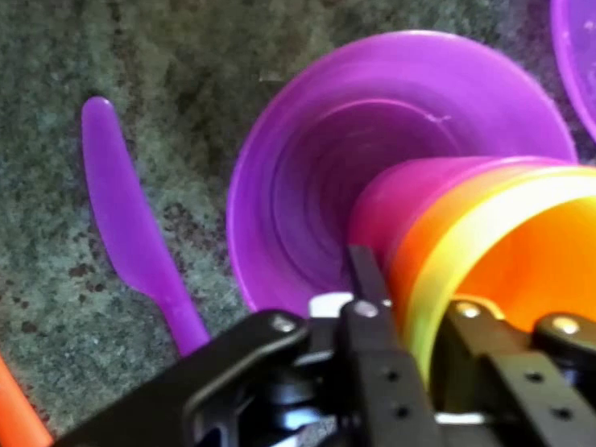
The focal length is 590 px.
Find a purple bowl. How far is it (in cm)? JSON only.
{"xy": [300, 175], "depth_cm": 22.8}
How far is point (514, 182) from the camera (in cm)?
12.9
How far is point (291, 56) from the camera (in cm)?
22.7
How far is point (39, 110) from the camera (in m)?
0.22
